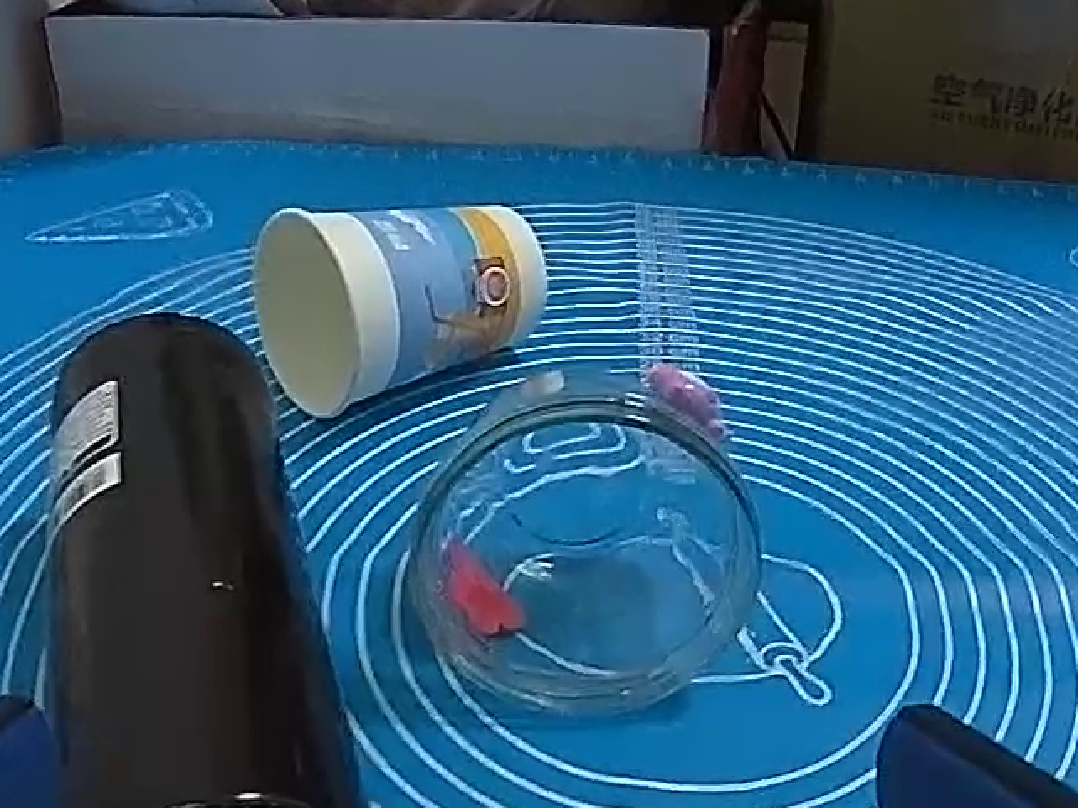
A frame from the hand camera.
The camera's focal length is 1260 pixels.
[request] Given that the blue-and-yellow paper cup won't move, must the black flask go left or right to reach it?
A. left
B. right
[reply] B
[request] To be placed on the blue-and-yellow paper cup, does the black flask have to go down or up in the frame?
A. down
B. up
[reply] B
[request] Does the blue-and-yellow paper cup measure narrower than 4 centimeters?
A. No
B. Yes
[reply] A
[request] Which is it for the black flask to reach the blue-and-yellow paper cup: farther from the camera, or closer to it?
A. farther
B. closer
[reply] A
